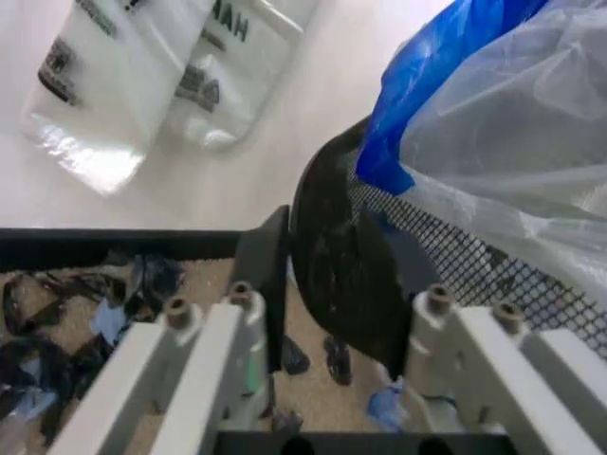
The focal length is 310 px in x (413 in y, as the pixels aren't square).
[INFO] camera range to the point at (53,404): 30.8 cm
[INFO] the point at (371,382) z-depth: 59.1 cm
[INFO] viewer distance to the point at (36,223): 34.2 cm
[INFO] measured depth of the point at (393,138): 14.4 cm
[INFO] the point at (403,113) compared to the point at (166,106), nearer: The point at (403,113)
